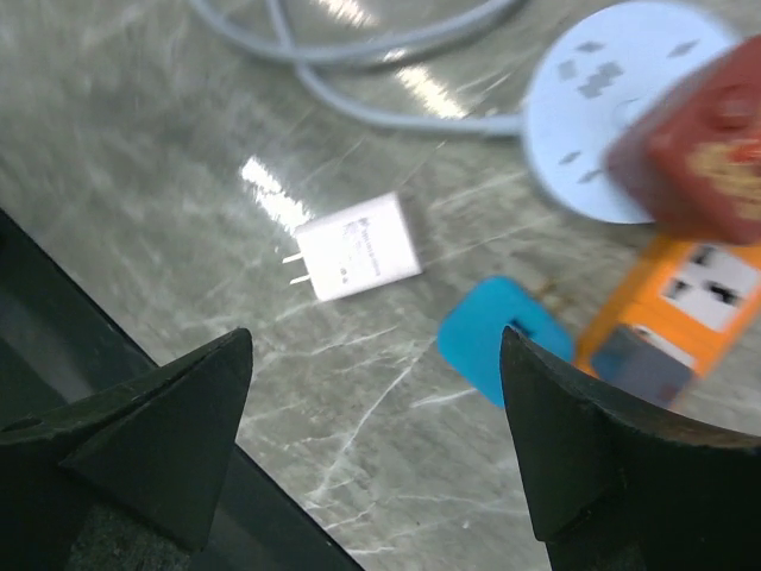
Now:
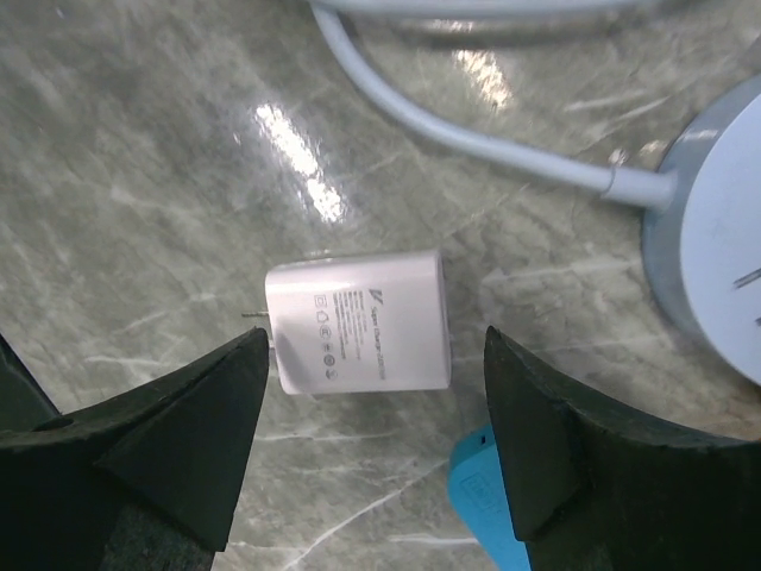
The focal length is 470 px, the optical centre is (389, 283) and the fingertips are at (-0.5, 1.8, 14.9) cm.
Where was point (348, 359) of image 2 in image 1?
[354, 267]
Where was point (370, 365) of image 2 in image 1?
[368, 268]
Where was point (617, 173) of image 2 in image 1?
[490, 119]
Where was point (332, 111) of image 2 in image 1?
[315, 124]
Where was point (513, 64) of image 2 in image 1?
[420, 72]
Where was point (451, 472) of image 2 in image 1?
[441, 339]
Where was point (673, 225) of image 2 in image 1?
[525, 139]
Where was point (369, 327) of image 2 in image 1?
[362, 243]
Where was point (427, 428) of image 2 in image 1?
[418, 317]
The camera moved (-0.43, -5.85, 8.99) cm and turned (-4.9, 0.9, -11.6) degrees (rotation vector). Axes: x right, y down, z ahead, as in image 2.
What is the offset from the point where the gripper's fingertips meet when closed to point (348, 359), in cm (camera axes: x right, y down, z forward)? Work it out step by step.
Same point in image 1: (354, 267)
Lens distortion: small
Corrected for the turn = (354, 267) rotated by (4.9, -0.9, 11.6) degrees = (354, 219)
Parallax in y = 219 - 359 = -140 px
Pixels from centre = 219 - 283 = -64 px
Depth = (focal length * move down - pixels from centre * move ahead) / parallax = (470 * (-5.85) - (-64) * 8.99) / (-140) = (-2749.5 - (-575.36)) / (-140) = -2174.14 / (-140) = 15.5 cm
Right of the camera = (x - centre x) * depth / focal length = (348 - 389) * 15.5 / 470 = -1.4 cm
Down from the camera = (y - centre y) * depth / focal length = (359 - 283) * 15.5 / 470 = 2.5 cm
Offset = (right, down, depth) - fingertips = (-1.4, 2.5, 15.5) - (-0.5, 1.8, 14.9) = (-0.9, 0.7, 0.6) cm
Would closing now pinch that exact spot? yes
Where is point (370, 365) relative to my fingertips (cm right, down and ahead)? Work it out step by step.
Same point in image 1: (368, 268)
Lens distortion: small
Corrected for the turn = (368, 268) rotated by (4.9, -0.9, 11.6) degrees = (368, 223)
Parallax in y = 223 - 365 = -142 px
Pixels from centre = 223 - 283 = -60 px
Depth = (focal length * move down - pixels from centre * move ahead) / parallax = (470 * (-5.85) - (-60) * 8.99) / (-142) = (-2749.5 - (-539.4)) / (-142) = -2210.1 / (-142) = 15.6 cm
Right of the camera = (x - centre x) * depth / focal length = (370 - 389) * 15.6 / 470 = -0.6 cm
Down from the camera = (y - centre y) * depth / focal length = (365 - 283) * 15.6 / 470 = 2.7 cm
Offset = (right, down, depth) - fingertips = (-0.6, 2.7, 15.6) - (-0.5, 1.8, 14.9) = (-0.1, 0.9, 0.7) cm
Would closing now pinch that exact spot? maybe
